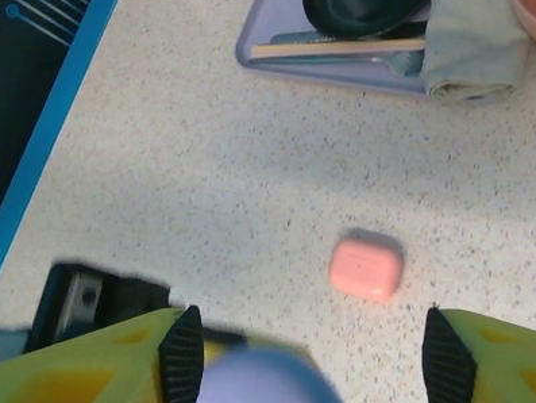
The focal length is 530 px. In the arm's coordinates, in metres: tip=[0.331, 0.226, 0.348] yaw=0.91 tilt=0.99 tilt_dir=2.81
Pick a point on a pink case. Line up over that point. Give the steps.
Pink case: at (365, 268)
Going straight down, the gripper lands at: (529, 378)
Gap right in the picture ~ -0.107 m
Gap up in the picture ~ 0.084 m
Picture right, in the arm's axes = (cos(yaw), sin(yaw)) = (cos(0.91), sin(0.91)) = (0.614, 0.790)
Picture up, in the arm's axes = (-sin(yaw), cos(yaw)) = (-0.790, 0.614)
Move = gap right * picture right + gap up * picture up = -0.107 * (0.614, 0.790) + 0.084 * (-0.790, 0.614) = (-0.132, -0.033) m
Target = tip + move = (0.331, 0.226) + (-0.132, -0.033) = (0.199, 0.193) m
Length of the move = sqrt((-0.132)**2 + (-0.033)**2) = 0.136 m
Lined up before the move (within 0.02 m)? 0.136 >= 0.02, so no
